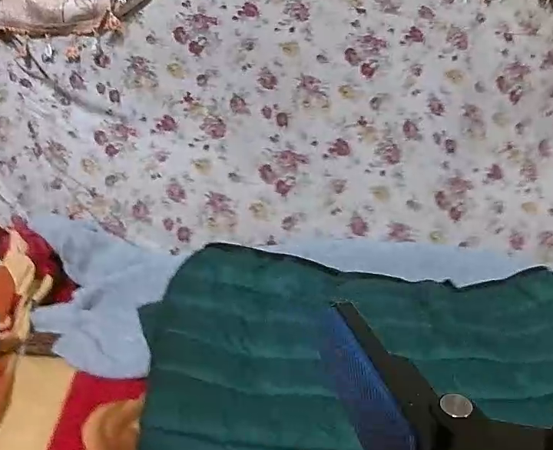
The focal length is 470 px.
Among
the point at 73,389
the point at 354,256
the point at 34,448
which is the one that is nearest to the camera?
the point at 34,448

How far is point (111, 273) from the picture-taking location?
1.815 ft

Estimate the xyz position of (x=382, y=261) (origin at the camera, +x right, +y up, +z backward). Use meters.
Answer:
(0.139, -0.048, -0.604)

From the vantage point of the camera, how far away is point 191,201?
0.641 metres

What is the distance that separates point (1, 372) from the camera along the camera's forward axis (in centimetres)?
40.6

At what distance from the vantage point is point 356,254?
0.611 meters

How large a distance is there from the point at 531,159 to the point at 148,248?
609 millimetres

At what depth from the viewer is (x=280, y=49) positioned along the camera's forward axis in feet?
2.134

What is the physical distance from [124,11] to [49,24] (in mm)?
124

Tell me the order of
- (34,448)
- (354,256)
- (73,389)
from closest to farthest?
1. (34,448)
2. (73,389)
3. (354,256)

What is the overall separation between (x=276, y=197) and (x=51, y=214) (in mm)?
305

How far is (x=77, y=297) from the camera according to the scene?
52.2 centimetres

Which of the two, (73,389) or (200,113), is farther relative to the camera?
(200,113)

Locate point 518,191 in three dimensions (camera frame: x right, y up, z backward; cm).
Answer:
(38.5, 4.3, -67.2)

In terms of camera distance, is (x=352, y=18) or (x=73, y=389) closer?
(x=73, y=389)

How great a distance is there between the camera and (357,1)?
650 millimetres

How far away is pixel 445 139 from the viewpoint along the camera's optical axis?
2.176 feet

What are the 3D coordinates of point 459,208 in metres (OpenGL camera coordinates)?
(0.270, 0.020, -0.656)

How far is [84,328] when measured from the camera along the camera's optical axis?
48.3cm

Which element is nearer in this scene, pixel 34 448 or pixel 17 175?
pixel 34 448

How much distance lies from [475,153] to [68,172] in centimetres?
60.7

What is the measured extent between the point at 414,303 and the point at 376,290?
39 millimetres

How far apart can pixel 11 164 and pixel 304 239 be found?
449 millimetres
